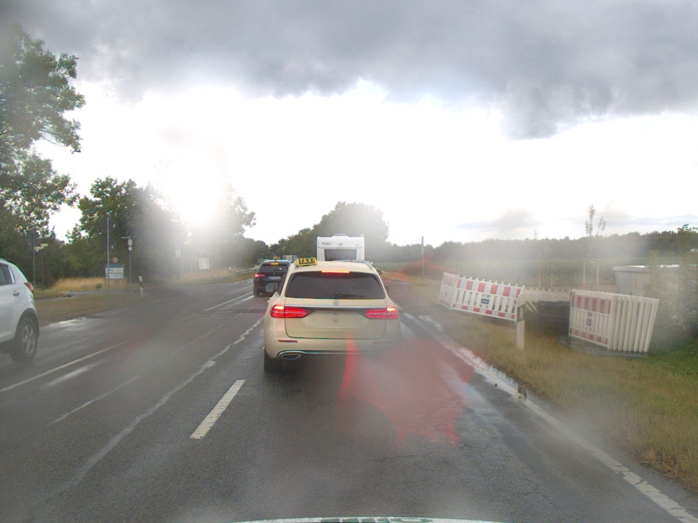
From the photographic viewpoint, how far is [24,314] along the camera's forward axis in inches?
427

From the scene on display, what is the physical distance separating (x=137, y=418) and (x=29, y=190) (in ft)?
104

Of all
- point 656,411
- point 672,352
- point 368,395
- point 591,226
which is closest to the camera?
point 656,411

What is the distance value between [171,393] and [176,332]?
23.6 ft

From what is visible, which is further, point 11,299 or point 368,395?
point 11,299

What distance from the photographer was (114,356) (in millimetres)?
11213

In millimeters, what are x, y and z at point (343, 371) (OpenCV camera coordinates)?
(-61, 1284, 8584)

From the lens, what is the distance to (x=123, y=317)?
20208mm

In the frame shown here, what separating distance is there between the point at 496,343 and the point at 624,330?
332 cm

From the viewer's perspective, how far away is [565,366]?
9.26m

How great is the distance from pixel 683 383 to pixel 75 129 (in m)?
25.8

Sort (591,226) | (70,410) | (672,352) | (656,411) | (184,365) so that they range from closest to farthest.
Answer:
1. (656,411)
2. (70,410)
3. (184,365)
4. (672,352)
5. (591,226)

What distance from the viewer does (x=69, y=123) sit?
2880cm

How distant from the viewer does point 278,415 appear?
27.4 ft

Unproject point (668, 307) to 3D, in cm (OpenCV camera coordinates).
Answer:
(722, 98, 1602)

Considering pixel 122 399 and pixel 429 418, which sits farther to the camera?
pixel 122 399

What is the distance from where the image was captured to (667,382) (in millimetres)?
9719

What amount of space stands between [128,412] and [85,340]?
23.6ft

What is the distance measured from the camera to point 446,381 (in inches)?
356

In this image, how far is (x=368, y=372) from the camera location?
859 cm

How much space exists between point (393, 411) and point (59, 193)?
2895 cm

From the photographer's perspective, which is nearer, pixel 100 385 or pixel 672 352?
pixel 100 385

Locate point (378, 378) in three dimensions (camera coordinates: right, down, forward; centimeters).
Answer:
(37, 140, 886)
